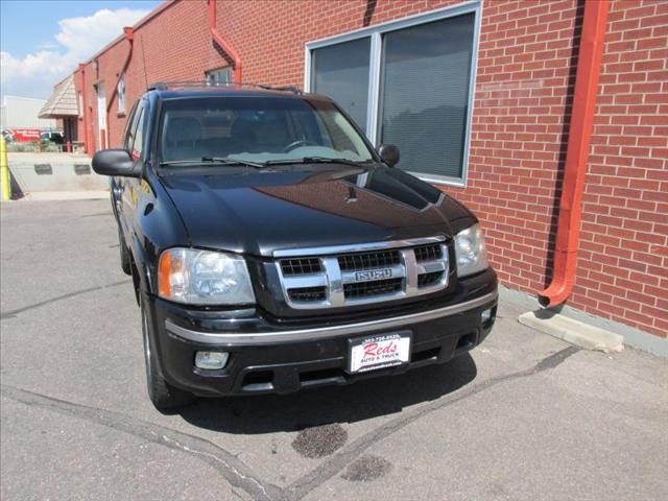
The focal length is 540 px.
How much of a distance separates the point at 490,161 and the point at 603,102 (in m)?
1.24

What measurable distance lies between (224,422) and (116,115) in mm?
21153

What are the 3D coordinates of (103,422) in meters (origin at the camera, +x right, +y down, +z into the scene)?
(-1.32, 0.98, 3.10)

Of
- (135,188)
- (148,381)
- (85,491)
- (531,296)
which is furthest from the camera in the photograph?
(531,296)

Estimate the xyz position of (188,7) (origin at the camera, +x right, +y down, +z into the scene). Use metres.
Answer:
(-3.57, -5.96, 13.26)

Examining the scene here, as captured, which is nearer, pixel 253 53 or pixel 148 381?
pixel 148 381

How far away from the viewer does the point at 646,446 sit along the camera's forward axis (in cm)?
286

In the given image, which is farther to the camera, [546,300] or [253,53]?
[253,53]

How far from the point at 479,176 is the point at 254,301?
11.4ft

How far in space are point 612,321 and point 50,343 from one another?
14.5ft

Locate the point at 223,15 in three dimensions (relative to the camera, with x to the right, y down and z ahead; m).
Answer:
(-2.25, -4.81, 11.04)

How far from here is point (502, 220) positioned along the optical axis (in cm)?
509

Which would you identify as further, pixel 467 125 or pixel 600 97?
pixel 467 125

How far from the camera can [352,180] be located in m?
3.48

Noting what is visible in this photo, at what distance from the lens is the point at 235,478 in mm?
2590

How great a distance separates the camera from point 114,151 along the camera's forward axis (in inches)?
144

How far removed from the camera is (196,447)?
9.32ft

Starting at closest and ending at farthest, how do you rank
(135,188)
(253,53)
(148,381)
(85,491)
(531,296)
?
(85,491) → (148,381) → (135,188) → (531,296) → (253,53)

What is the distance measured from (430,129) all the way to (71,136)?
130 ft

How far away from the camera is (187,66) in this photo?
536 inches

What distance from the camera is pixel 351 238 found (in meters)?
2.63

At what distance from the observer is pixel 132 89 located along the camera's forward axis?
1891 centimetres

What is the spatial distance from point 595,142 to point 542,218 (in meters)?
0.79
